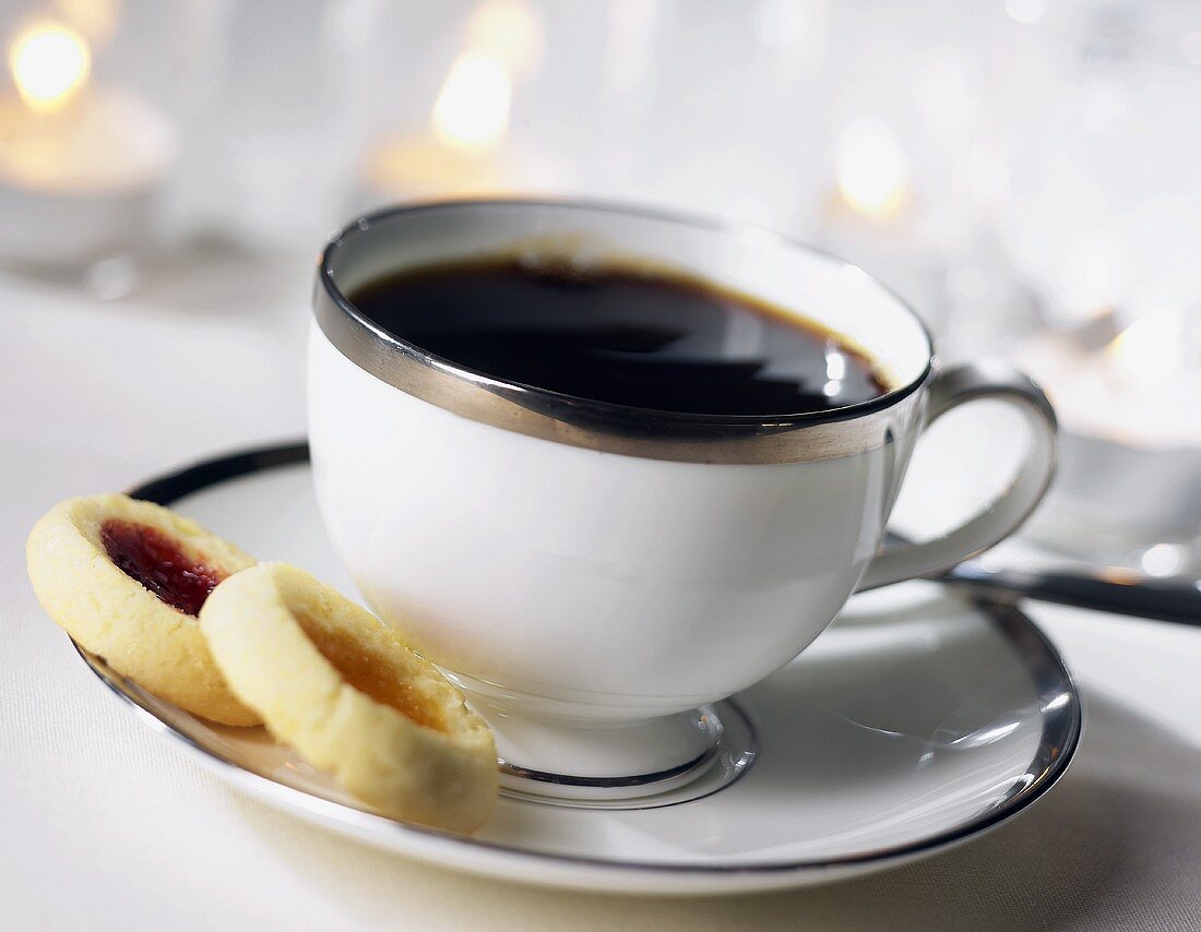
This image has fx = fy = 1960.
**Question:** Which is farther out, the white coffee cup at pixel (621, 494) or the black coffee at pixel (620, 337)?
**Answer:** the black coffee

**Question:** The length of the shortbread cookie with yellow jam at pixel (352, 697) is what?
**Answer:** 4.4 cm

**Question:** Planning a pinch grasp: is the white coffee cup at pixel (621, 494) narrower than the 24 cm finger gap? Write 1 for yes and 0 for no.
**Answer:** 1

